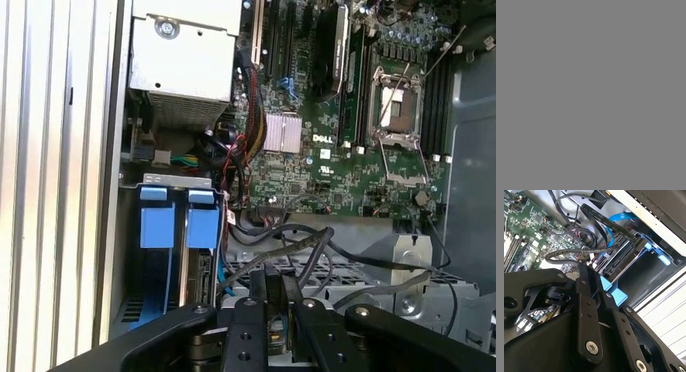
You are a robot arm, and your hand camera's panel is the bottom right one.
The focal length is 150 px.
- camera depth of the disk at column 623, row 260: 20.6 cm
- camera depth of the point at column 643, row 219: 16.6 cm
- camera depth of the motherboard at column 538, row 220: 33.3 cm
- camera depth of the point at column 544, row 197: 32.3 cm
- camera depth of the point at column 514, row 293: 7.3 cm
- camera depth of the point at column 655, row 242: 19.0 cm
